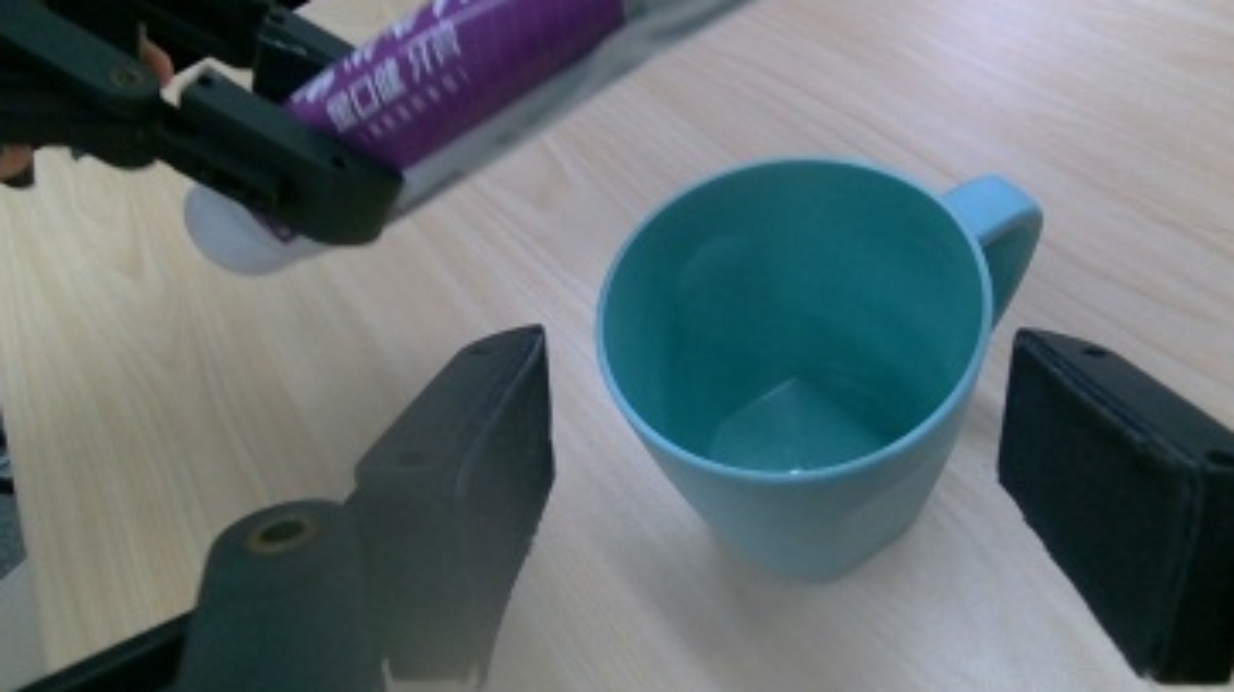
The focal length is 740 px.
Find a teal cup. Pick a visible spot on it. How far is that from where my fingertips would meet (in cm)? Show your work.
Where the fingertips would meet: pixel (769, 387), depth ≈ 11.2 cm
Teal cup: pixel (809, 288), depth ≈ 21.9 cm
Ahead = object depth - fingertip depth = 21.9 - 11.2 = 10.7 cm
Right of the fingertips ≈ 2.1 cm
Down from the fingertips ≈ -2.1 cm
Straight-line distance = √(ahead² + right² + down²) = √(10.7² + 2.1² + (-2.1)²) = 11.1 cm
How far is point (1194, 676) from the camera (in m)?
0.074
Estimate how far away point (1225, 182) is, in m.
0.281
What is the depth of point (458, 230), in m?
0.343
